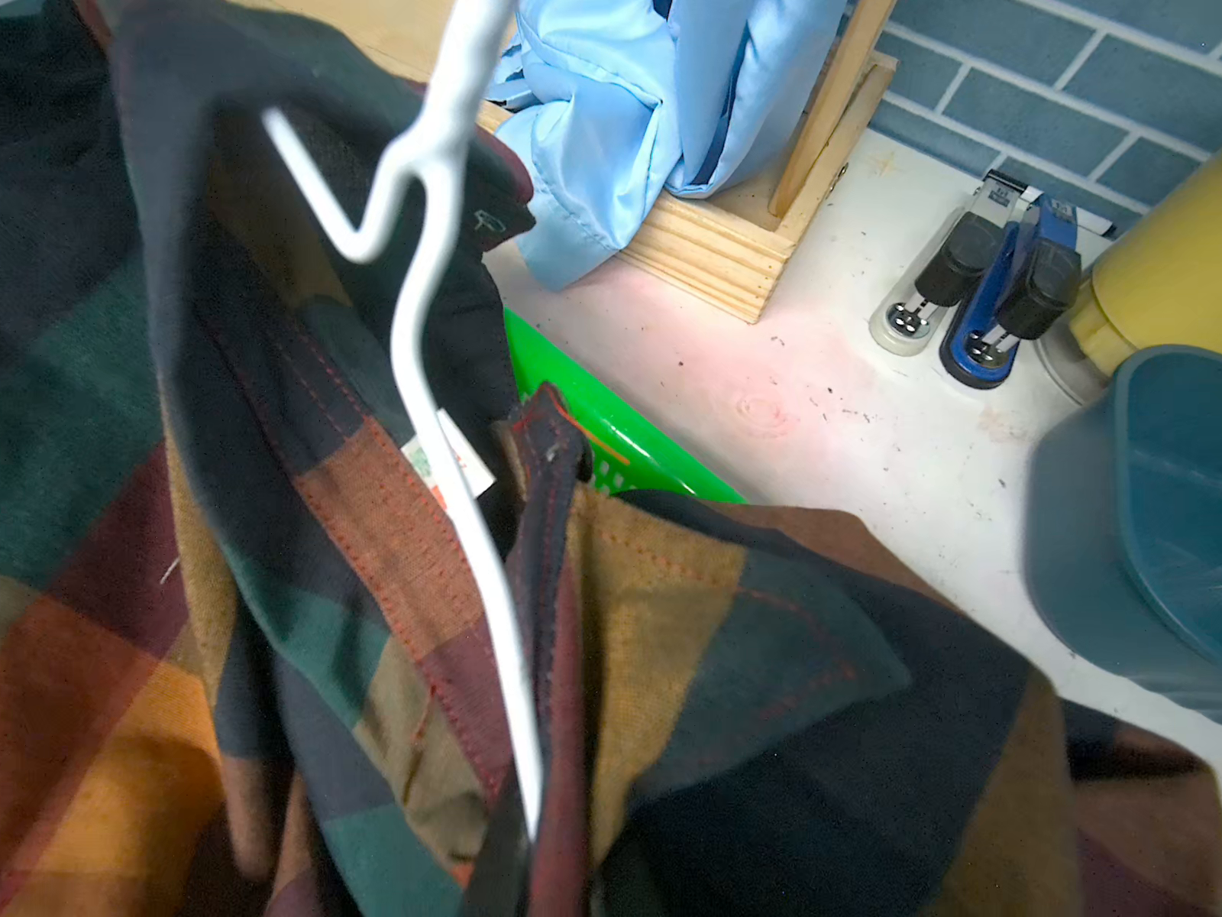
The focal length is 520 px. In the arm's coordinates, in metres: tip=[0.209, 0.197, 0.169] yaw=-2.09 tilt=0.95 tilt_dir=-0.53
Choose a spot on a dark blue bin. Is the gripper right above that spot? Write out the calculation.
Dark blue bin: pixel (1106, 517)
Spot straight below the gripper: (539, 770)
Offset right in the image ≈ 0.253 m
Offset up in the image ≈ 0.096 m
Image right, in the arm's axes = (cos(yaw), sin(yaw)) = (cos(-2.09), sin(-2.09)) = (-0.496, -0.868)
Image up, in the arm's axes = (-sin(yaw), cos(yaw)) = (0.868, -0.496)
Move = offset right * image right + offset up * image up = 0.253 * (-0.496, -0.868) + 0.096 * (0.868, -0.496) = (-0.042, -0.267) m
Target = tip + move = (0.209, 0.197) + (-0.042, -0.267) = (0.167, -0.070) m
Distance to move = sqrt((-0.042)^2 + (-0.267)^2) = 0.270 m
Lined up (within 0.02 m)? 0.270 >= 0.02, so no
